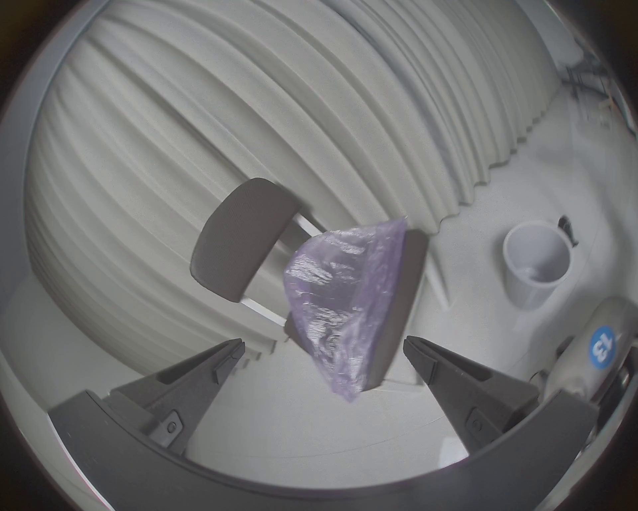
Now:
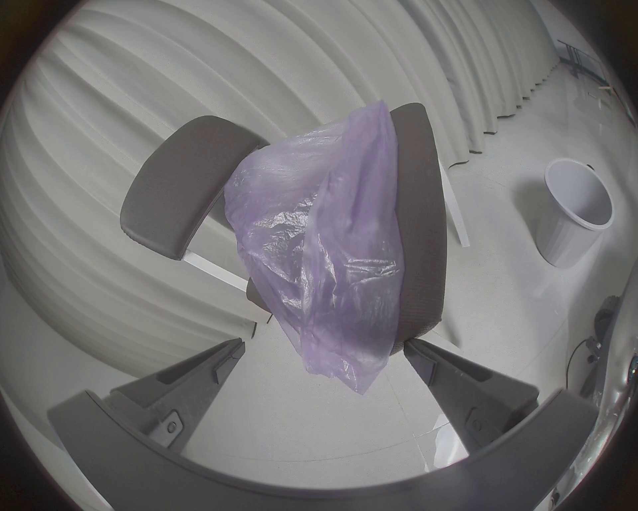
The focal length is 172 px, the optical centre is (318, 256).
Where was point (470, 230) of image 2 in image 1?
[451, 277]
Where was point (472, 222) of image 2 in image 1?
[453, 270]
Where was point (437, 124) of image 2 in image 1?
[430, 186]
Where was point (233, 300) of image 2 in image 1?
[258, 323]
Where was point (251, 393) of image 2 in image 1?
[265, 402]
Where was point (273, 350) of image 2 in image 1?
[288, 366]
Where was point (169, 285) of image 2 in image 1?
[208, 307]
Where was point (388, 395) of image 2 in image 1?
[375, 404]
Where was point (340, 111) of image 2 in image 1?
[348, 188]
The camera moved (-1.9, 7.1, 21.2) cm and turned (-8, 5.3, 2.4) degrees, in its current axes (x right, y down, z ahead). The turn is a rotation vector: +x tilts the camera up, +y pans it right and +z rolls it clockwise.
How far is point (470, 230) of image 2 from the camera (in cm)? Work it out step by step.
Same point in image 1: (451, 277)
Lens distortion: too large to triangulate
Depth by eye ~ 49.5 cm
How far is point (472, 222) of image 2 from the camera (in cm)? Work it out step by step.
Same point in image 1: (453, 270)
Lens distortion: too large to triangulate
Depth by eye ~ 50.0 cm
